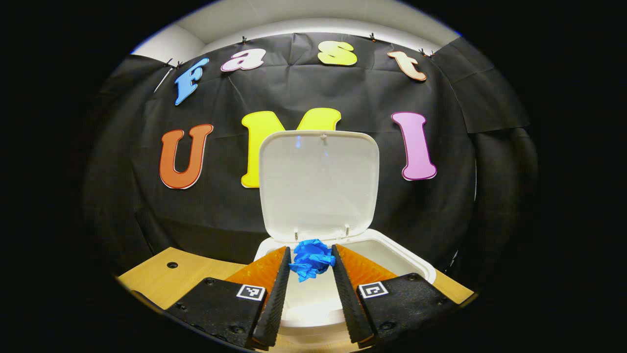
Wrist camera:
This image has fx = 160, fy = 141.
(1) Work out how far the white plastic bin at 416,262 is from the camera's viewpoint. Answer in inches.
Solution: About 5.2 inches.
(2) How far from the white plastic bin at 416,262 is the crumpled blue paper ball at 311,259 (inches)?
Solution: My estimate is 5.3 inches.
(3) Estimate depth: the crumpled blue paper ball at 311,259. Answer in inches.
Solution: Roughly 4.5 inches.
(4) In this picture, how far from the camera is the surface at 430,229 (inches)?
Solution: It's roughly 18.0 inches from the lens.
